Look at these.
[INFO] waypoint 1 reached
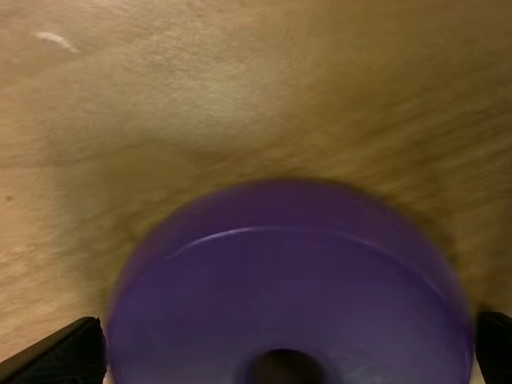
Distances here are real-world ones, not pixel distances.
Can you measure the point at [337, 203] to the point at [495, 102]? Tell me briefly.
~36 millimeters
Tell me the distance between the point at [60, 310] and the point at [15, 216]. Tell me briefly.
27 millimeters or so.
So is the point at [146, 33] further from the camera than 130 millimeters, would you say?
no
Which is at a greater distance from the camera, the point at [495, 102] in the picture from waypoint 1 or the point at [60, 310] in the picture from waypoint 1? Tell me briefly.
That's the point at [60, 310] in the picture from waypoint 1.
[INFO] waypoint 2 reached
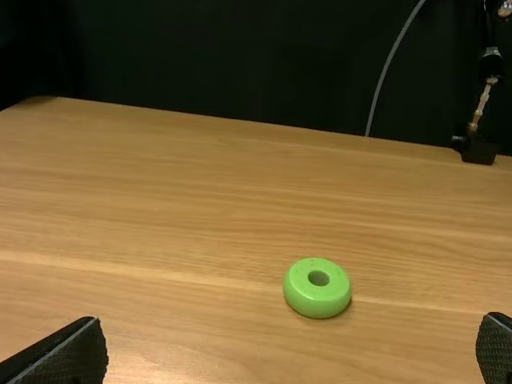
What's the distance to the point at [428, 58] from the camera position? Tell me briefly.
I'd say 631 millimeters.
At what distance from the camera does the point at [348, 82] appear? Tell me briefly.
The camera is 671 millimeters from the point at [348, 82].
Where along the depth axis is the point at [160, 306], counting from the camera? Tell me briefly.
Somewhere near 287 millimeters.
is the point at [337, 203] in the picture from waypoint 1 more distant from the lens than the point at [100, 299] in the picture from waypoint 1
no
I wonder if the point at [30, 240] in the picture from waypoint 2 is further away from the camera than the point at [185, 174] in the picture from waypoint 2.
no
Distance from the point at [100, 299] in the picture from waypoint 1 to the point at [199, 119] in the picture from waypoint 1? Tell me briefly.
I get 53 millimeters.
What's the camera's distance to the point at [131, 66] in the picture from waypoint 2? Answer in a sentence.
The camera is 708 millimeters from the point at [131, 66] in the picture from waypoint 2.
